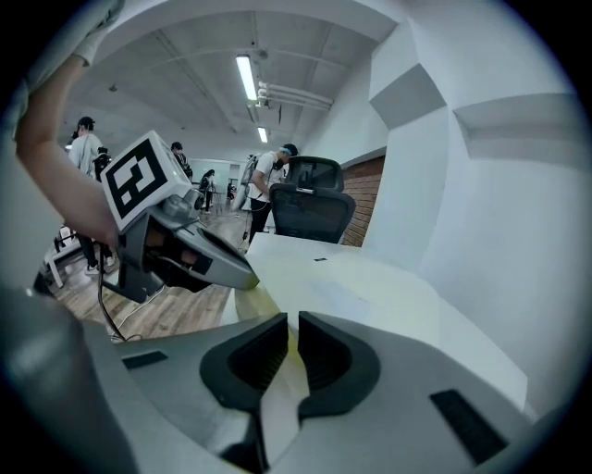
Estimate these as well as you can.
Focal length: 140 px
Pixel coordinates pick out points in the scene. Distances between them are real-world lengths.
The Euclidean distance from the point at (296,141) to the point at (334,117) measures 2.63 m.
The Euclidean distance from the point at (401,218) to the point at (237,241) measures 2.48 m.
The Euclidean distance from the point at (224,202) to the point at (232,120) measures 2.69 m.
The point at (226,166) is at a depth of 3.92 m.
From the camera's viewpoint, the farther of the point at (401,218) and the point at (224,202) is the point at (224,202).
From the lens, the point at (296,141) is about 3.85 m away.
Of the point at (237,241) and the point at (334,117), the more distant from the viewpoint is the point at (237,241).
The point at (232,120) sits 3.37 m from the camera.
